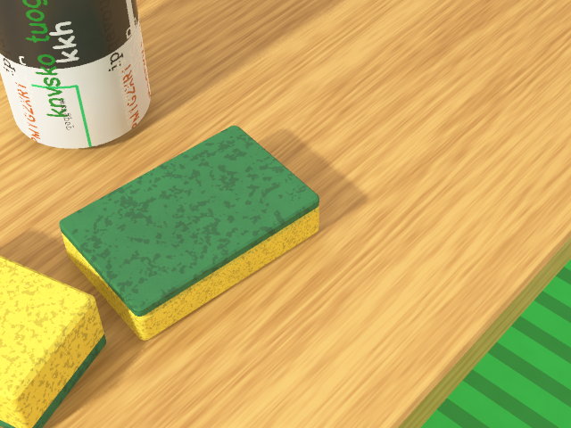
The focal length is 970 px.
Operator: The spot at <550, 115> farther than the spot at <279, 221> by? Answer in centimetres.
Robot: 8.1
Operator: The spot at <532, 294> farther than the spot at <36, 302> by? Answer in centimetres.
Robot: 6.5
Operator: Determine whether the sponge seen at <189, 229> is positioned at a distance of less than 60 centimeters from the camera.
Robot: yes
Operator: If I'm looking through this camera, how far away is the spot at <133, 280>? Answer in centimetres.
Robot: 41.6
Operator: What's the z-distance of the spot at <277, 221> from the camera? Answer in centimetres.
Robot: 43.7
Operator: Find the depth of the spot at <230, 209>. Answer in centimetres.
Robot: 44.3
